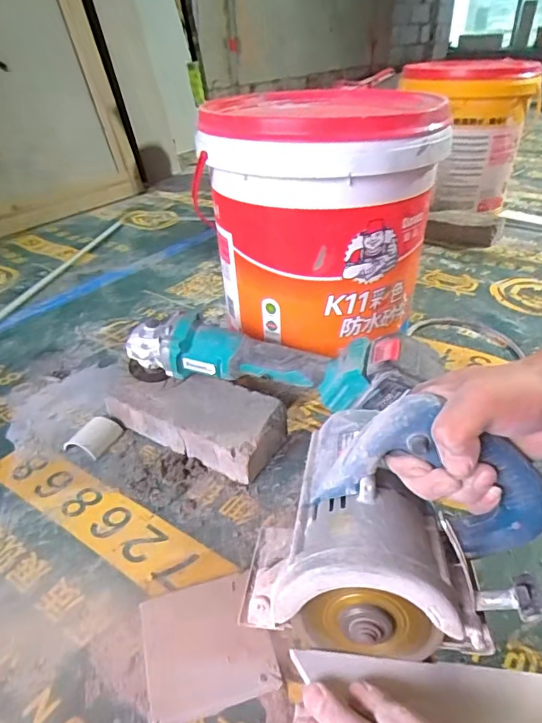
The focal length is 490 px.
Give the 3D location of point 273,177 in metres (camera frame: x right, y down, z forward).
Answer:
(0.002, -0.201, 0.535)

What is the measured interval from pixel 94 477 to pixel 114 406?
0.315 ft

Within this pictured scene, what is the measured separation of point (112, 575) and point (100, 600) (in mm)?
23

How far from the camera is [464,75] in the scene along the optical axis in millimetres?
1096

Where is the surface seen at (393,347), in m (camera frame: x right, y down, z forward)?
(0.132, -0.015, 0.533)

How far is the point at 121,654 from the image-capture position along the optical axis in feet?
1.31

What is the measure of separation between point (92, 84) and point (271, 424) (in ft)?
4.43

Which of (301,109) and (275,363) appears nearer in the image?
(275,363)

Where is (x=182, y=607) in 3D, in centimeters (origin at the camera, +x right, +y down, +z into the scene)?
(-7.6, 21.1, 42.2)

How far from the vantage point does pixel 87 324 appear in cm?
86.0

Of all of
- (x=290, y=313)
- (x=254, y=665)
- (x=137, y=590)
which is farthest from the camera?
(x=290, y=313)

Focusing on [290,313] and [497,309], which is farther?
[497,309]

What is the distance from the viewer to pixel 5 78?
48.12 inches

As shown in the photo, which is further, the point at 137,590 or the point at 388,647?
the point at 137,590

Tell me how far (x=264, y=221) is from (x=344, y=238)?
0.319ft

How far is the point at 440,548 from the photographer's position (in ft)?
1.09

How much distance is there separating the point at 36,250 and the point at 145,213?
13.61 inches

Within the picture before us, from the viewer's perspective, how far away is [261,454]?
554 mm

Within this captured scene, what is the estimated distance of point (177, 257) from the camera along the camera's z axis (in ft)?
3.66

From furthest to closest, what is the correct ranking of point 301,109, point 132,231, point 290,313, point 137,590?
point 132,231, point 301,109, point 290,313, point 137,590

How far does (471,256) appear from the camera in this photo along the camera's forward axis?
43.04 inches

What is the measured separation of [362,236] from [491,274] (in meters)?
0.56

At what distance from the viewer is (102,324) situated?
2.822 ft
